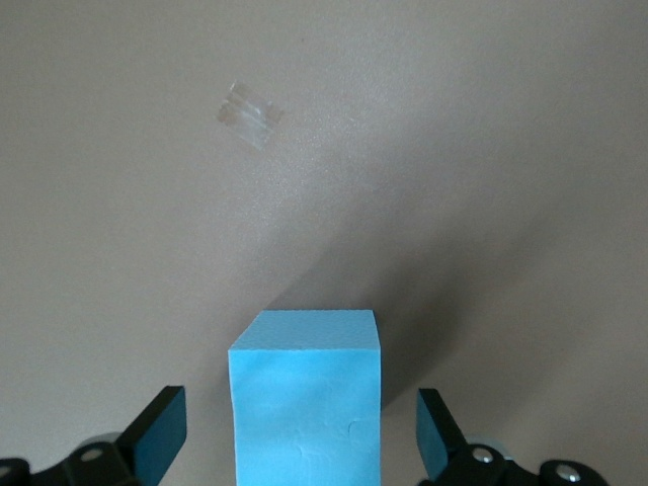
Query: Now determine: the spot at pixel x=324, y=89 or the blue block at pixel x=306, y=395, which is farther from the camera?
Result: spot at pixel x=324, y=89
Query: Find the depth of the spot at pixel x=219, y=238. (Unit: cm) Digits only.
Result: 21
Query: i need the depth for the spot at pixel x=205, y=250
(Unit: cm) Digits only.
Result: 21
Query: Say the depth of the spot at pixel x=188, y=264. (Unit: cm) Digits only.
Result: 21
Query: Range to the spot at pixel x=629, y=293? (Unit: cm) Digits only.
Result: 20
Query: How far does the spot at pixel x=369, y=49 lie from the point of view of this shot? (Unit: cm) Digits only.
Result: 19
